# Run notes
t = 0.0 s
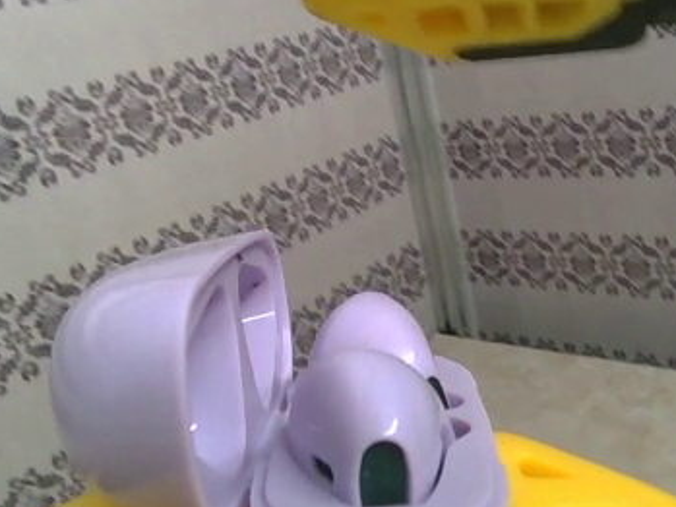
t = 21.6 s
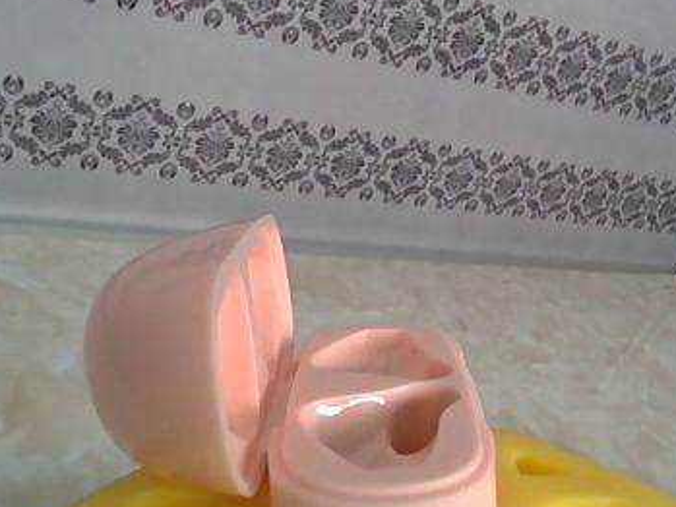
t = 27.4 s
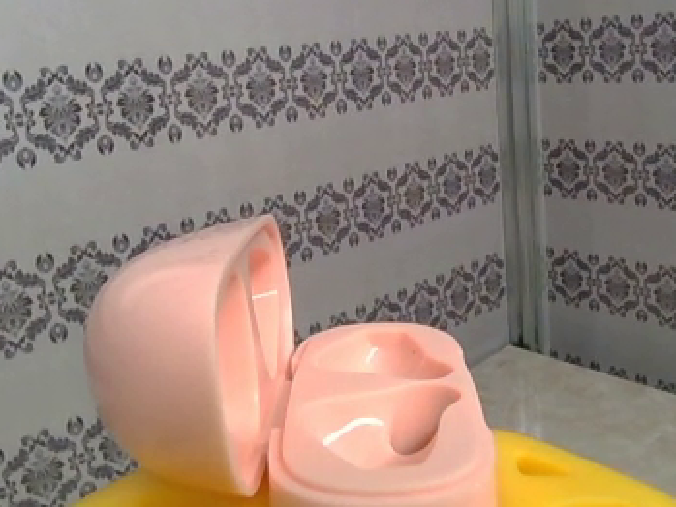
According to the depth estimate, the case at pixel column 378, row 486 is 6.3cm from the camera.
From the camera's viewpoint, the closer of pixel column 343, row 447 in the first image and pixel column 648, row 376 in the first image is pixel column 343, row 447 in the first image.
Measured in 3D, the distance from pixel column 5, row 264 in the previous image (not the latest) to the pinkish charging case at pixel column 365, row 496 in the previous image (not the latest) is 52.2cm.
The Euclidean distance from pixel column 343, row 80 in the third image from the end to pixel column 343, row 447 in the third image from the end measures 78.1cm.
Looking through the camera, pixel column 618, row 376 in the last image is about 88.2cm away.
